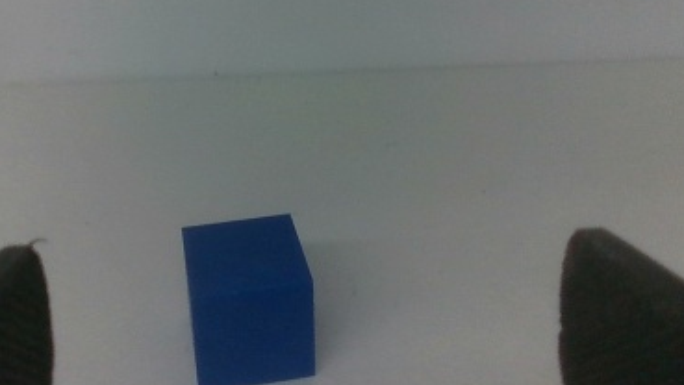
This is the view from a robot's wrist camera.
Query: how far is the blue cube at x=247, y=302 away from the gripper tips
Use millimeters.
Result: Estimated at 216 millimeters.
